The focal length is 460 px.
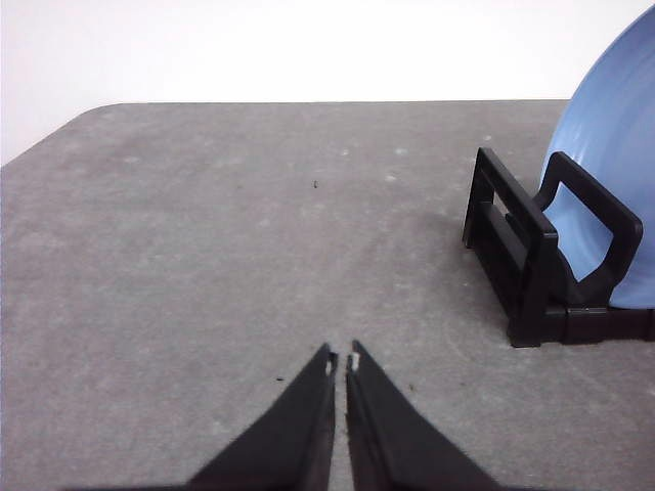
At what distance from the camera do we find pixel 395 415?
0.09 m

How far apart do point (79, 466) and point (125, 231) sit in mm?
221

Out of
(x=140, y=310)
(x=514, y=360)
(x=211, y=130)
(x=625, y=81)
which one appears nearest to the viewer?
(x=514, y=360)

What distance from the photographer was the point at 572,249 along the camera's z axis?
337 millimetres

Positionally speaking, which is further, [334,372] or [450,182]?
[450,182]

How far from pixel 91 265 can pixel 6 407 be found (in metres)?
0.13

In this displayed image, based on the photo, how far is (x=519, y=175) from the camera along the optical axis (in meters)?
0.48

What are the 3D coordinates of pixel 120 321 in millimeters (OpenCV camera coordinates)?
(-143, 50, 303)

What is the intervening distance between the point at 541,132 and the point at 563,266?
1.114ft

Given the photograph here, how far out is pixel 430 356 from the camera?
274 millimetres

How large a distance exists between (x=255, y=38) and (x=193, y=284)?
455mm

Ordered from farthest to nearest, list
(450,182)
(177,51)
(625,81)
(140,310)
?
1. (177,51)
2. (450,182)
3. (625,81)
4. (140,310)

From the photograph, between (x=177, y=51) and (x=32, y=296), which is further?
(x=177, y=51)

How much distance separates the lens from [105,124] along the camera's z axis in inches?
24.93

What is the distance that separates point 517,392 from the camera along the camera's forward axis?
25.2 cm

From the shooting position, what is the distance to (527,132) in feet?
1.90

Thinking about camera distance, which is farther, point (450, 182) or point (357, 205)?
point (450, 182)

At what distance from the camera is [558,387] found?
0.834 ft

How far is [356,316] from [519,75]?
1.741ft

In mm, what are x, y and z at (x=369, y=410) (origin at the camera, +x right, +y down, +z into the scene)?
(6, 32, 89)

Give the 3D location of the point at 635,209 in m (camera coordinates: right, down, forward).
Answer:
(0.200, -0.024, 0.317)

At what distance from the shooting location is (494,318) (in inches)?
11.85

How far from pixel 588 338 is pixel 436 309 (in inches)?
3.56
